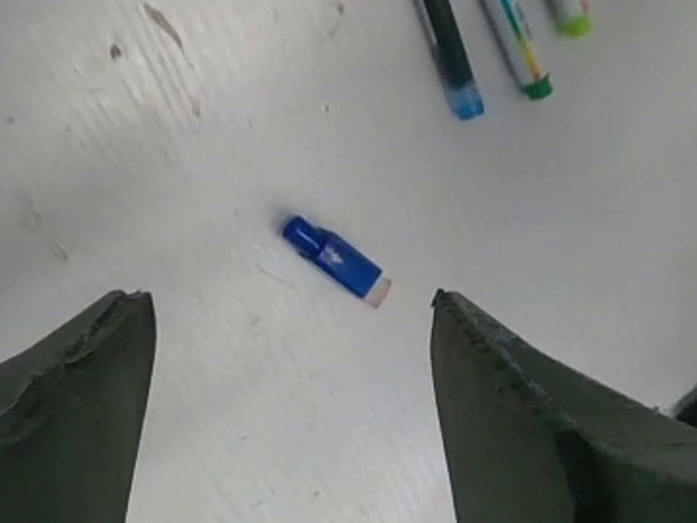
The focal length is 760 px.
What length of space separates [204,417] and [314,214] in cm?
7.5

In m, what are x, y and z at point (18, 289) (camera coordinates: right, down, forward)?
(-0.095, 0.008, 0.212)

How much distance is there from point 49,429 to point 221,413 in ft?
0.53

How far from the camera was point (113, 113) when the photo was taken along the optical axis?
0.21m

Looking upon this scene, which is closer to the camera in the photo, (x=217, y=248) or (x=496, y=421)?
(x=496, y=421)

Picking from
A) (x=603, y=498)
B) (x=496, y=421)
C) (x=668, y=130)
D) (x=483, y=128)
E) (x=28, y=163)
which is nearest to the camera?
(x=603, y=498)

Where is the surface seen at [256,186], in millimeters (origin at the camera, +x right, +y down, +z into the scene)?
(-29, -24, 237)

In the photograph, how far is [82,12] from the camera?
204mm

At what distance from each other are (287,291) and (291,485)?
6.8cm

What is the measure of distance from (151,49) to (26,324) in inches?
3.46

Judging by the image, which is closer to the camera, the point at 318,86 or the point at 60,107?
the point at 60,107

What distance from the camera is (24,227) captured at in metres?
0.21

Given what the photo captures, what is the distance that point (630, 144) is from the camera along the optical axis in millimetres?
300

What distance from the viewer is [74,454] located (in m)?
0.10

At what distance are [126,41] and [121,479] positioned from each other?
134 mm

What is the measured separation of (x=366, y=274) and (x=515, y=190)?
7.1 cm

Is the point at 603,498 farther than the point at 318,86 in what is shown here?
No

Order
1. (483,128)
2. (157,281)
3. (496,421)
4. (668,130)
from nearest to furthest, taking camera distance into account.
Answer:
1. (496,421)
2. (157,281)
3. (483,128)
4. (668,130)

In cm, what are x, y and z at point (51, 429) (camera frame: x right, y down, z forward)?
(-3.5, 2.0, 8.9)

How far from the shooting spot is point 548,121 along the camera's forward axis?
28.1 cm

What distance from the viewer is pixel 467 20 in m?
0.26

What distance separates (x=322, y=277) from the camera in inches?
9.97

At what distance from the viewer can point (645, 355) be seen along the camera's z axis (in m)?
0.33
